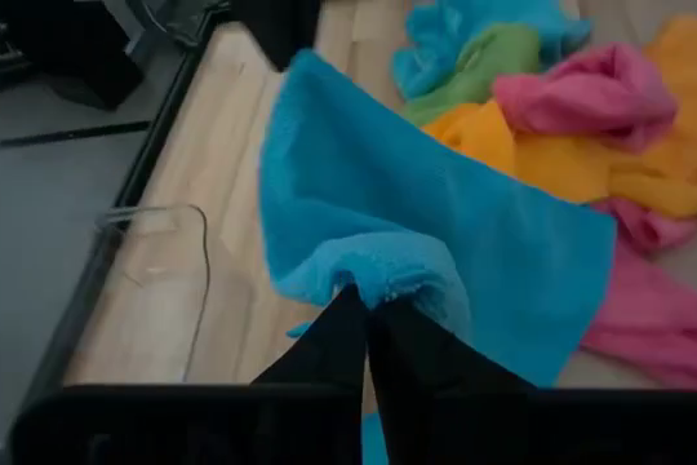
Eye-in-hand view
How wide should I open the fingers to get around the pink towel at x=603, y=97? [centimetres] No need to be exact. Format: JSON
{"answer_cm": 6}
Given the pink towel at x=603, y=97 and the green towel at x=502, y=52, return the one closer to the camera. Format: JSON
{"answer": "pink towel"}
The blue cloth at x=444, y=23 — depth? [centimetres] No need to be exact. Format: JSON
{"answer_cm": 51}
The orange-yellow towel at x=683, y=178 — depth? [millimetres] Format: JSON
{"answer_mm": 316}
